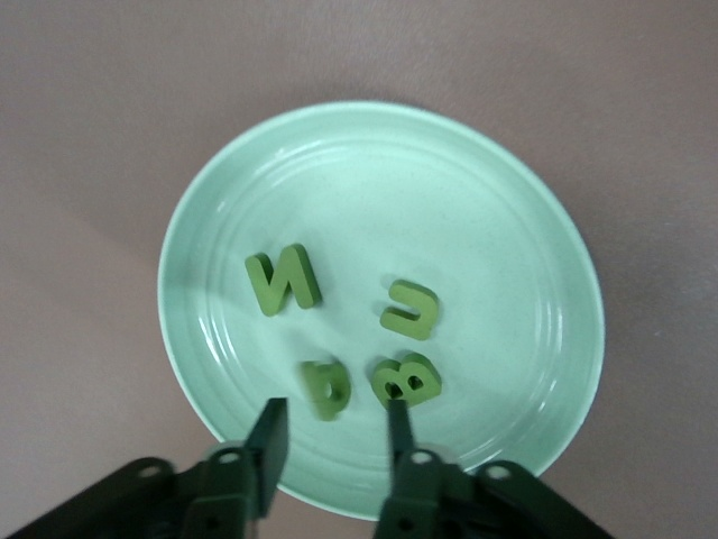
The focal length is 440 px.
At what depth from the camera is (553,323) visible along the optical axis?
0.184 meters

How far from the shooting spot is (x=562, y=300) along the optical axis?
0.177 meters

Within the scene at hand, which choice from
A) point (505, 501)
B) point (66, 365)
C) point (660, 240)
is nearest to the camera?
point (505, 501)

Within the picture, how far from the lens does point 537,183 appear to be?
0.157 meters

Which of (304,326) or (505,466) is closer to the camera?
(505,466)

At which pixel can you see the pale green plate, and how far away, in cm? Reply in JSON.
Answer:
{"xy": [371, 146], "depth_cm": 18.2}

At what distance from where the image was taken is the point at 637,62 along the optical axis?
6.36 inches

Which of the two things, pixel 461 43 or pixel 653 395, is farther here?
pixel 653 395

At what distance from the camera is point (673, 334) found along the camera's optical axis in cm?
18.7

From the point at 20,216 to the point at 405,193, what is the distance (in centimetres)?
22.7

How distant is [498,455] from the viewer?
0.205 metres

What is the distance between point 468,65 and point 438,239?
72mm

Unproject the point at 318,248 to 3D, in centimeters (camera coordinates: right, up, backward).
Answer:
(-2.1, 1.2, -20.8)

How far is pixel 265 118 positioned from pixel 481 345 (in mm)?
145

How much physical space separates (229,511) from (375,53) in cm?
17.2

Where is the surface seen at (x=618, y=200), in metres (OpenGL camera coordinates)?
(0.105, 0.030, -0.177)

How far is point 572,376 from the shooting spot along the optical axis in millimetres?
181

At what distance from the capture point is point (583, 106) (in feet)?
0.556
